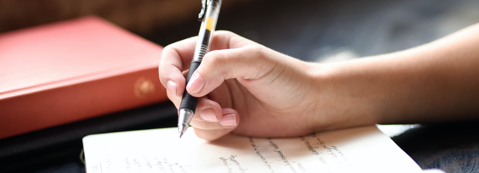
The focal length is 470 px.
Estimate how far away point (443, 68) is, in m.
0.397
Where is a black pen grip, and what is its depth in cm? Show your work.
Position in the image: (187, 96)
Edges: (187, 108), (193, 61)
Span in the image = sqrt((193 - 187)**2 + (108 - 61)**2) = 47 px
True span ~ 3.5 cm
Distance = focal length * true span / span in the image = 470 * 3.5 / 47 = 35.0 cm
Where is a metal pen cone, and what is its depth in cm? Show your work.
Position in the image: (184, 120)
Edges: (180, 137), (187, 109)
Span in the image = sqrt((187 - 180)**2 + (137 - 109)**2) = 29 px
True span ~ 2.0 cm
Distance = focal length * true span / span in the image = 470 * 2.0 / 29 = 32.4 cm
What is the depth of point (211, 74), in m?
0.333
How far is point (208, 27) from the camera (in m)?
0.384
